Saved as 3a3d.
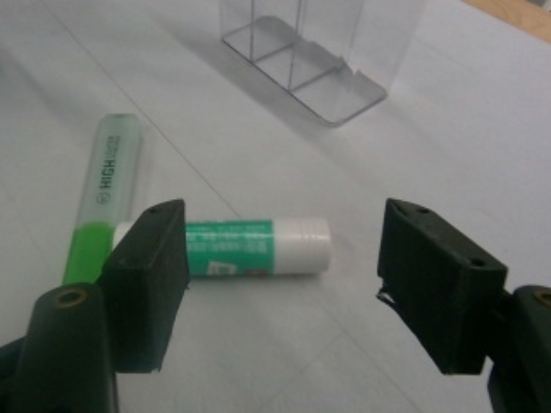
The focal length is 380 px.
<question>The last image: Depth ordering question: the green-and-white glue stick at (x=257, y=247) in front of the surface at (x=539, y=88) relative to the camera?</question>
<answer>Yes</answer>
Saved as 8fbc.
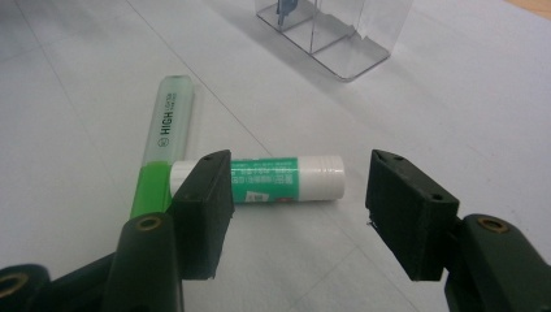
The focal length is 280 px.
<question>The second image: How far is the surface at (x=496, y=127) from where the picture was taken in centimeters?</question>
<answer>20.0cm</answer>
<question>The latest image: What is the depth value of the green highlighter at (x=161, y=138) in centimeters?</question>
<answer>18.1cm</answer>
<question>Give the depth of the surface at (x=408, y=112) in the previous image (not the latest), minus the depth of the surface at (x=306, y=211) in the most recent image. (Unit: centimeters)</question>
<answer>8.9cm</answer>
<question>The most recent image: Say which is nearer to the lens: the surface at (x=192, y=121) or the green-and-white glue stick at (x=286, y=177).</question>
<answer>The green-and-white glue stick at (x=286, y=177)</answer>
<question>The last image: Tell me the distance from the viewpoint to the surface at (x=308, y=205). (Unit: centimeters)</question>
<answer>17.0cm</answer>
